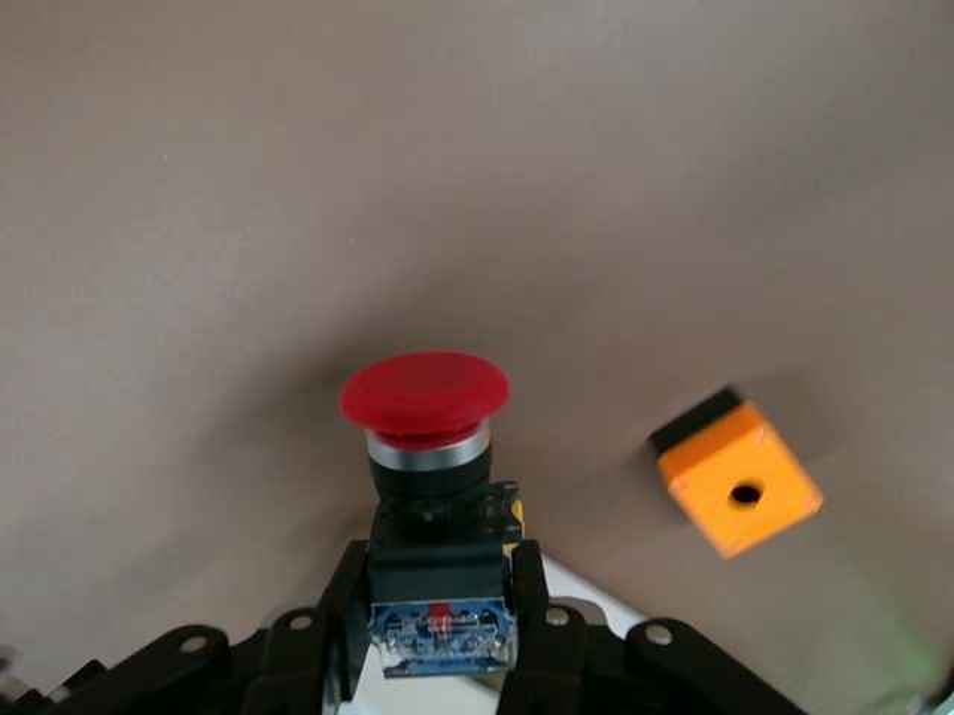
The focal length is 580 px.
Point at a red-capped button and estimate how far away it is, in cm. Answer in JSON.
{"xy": [425, 401], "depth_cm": 12.5}
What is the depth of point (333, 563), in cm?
49.8
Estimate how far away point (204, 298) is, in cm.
40.8
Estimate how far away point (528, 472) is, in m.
0.452
